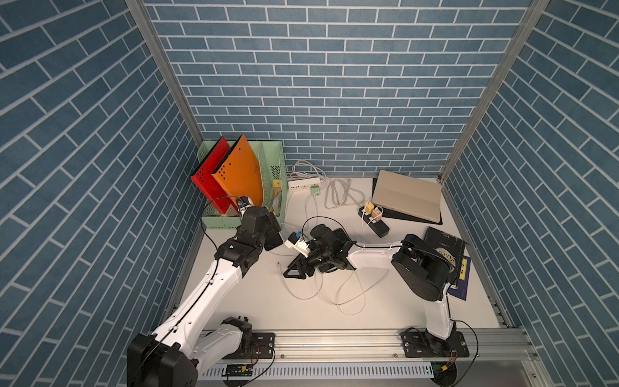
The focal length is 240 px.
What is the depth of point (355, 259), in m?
0.660
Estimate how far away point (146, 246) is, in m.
0.763
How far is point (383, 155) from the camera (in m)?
1.170
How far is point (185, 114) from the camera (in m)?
0.969
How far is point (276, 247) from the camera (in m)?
0.807
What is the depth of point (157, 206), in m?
0.807
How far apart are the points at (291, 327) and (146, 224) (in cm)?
57.3
